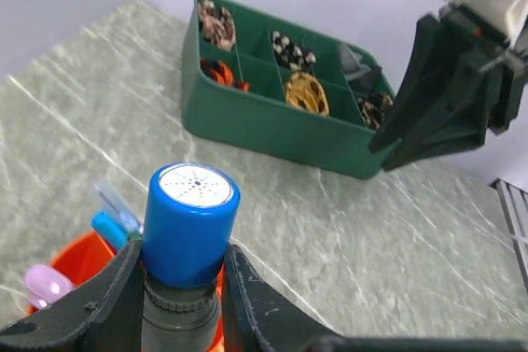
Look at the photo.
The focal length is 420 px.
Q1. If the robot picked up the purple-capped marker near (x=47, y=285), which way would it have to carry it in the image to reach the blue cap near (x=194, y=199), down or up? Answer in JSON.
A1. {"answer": "up"}

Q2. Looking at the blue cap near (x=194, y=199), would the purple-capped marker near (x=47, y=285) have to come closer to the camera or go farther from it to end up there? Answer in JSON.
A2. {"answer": "closer"}

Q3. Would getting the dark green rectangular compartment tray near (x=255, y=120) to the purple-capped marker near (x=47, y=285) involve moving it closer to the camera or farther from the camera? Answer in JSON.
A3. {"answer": "closer"}

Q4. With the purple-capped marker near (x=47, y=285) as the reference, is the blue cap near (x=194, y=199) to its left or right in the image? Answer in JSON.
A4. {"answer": "right"}

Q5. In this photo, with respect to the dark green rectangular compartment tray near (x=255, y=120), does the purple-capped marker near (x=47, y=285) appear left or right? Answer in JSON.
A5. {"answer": "left"}

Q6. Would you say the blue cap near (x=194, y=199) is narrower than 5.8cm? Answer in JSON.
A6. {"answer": true}

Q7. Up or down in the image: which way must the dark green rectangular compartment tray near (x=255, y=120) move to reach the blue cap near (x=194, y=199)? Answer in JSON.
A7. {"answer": "down"}

